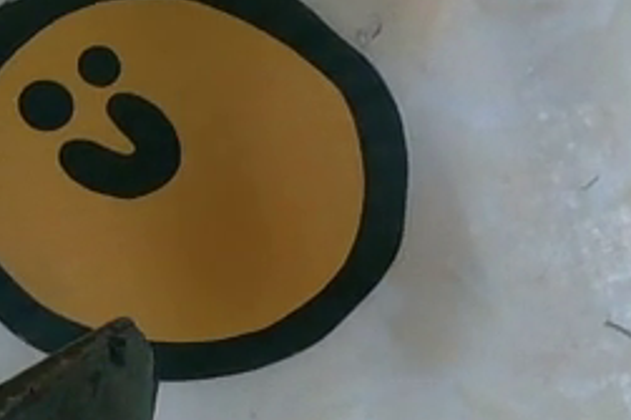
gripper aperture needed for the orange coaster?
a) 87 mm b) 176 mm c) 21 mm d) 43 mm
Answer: a
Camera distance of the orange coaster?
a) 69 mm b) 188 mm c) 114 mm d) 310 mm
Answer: b
